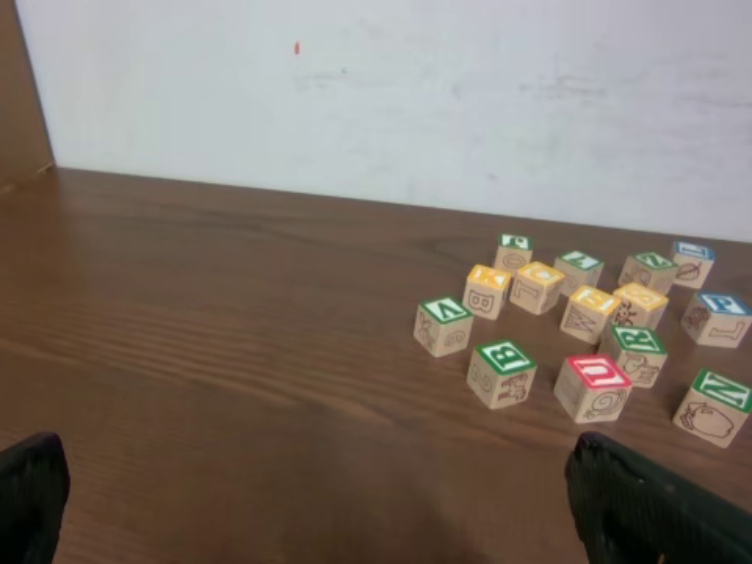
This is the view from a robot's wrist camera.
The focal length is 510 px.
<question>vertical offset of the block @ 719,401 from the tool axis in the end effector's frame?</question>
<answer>12.2 cm down.</answer>
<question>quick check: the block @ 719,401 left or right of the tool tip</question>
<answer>Right.</answer>
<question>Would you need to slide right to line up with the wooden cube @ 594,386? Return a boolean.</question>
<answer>True</answer>
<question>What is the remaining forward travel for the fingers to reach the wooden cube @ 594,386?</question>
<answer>17.8 cm.</answer>
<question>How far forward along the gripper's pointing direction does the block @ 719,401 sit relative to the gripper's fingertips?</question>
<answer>16.6 cm.</answer>
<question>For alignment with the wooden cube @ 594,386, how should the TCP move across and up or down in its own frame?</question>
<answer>17.1 cm to the right and 11.9 cm down.</answer>
